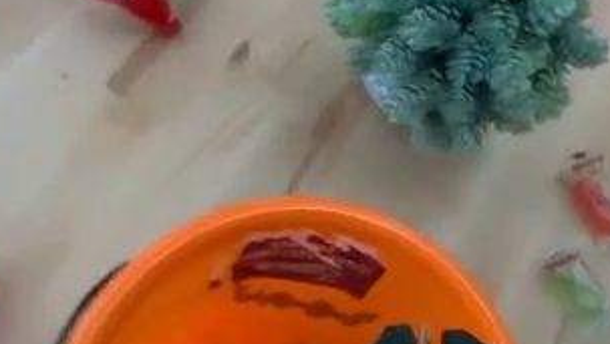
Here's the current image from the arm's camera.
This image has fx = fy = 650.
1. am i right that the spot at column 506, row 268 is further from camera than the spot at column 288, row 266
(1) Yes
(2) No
(1)
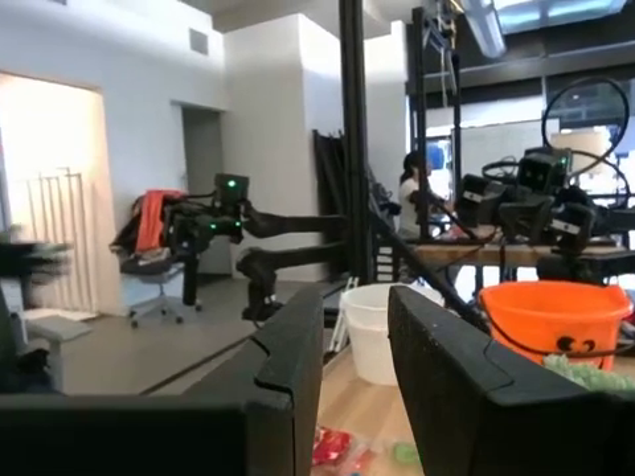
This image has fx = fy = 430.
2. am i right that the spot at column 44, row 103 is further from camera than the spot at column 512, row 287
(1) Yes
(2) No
(1)
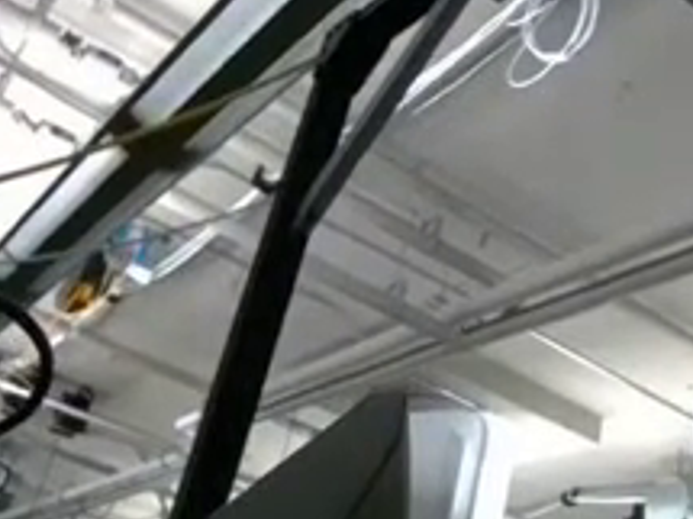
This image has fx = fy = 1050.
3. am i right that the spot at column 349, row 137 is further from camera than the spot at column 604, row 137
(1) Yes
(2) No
(2)
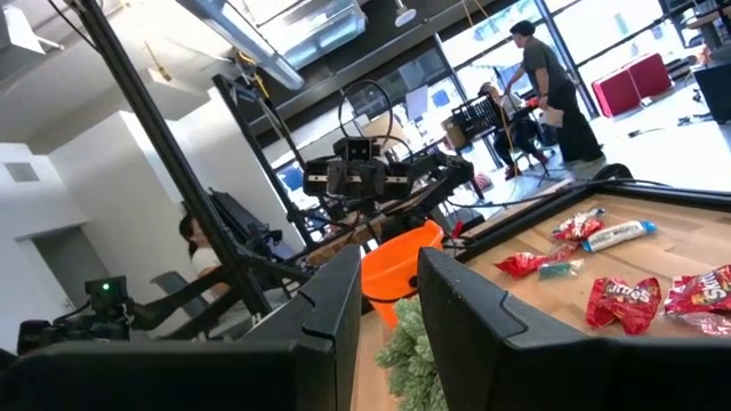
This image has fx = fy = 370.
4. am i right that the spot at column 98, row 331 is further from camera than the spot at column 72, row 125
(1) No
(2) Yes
(1)
